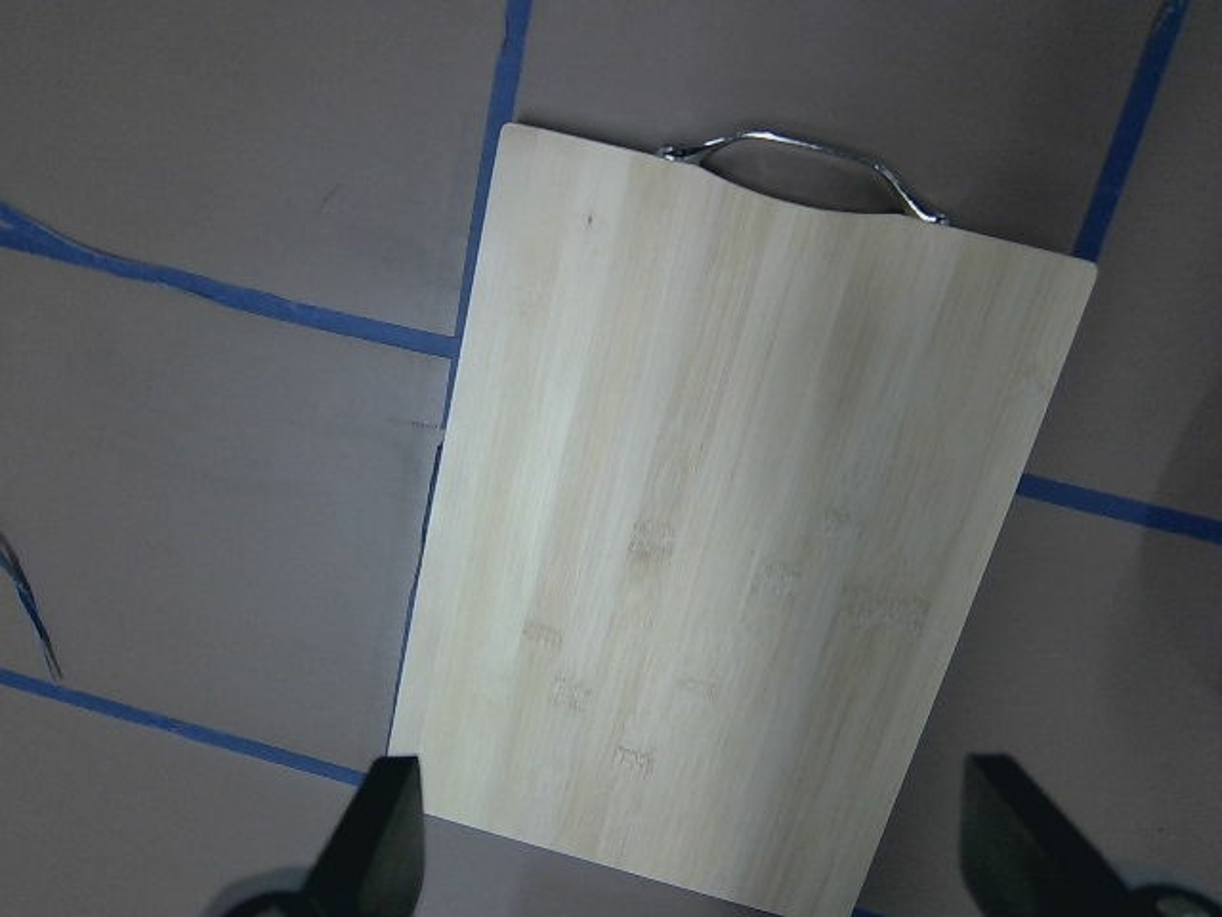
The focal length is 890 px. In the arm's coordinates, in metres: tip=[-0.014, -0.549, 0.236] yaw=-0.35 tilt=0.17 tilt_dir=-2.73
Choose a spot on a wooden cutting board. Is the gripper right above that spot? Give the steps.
Wooden cutting board: at (745, 518)
Where the gripper would land: (714, 472)
Offset right in the picture ≈ 0.014 m
Offset up in the picture ≈ -0.021 m
Picture right, in the arm's axes = (cos(yaw), sin(yaw)) = (cos(-0.35), sin(-0.35)) = (0.939, -0.343)
Picture up, in the arm's axes = (-sin(yaw), cos(yaw)) = (0.343, 0.939)
Move = offset right × picture right + offset up × picture up = 0.014 × (0.939, -0.343) + (-0.021) × (0.343, 0.939) = (0.006, -0.025) m
Goal = tip + move = (-0.014, -0.549) + (0.006, -0.025) = (-0.008, -0.574) m
Length of the move = √(0.006² + (-0.025)²) = 0.026 m
Lined up (within 0.02 m)? 0.026 ≥ 0.02, so no
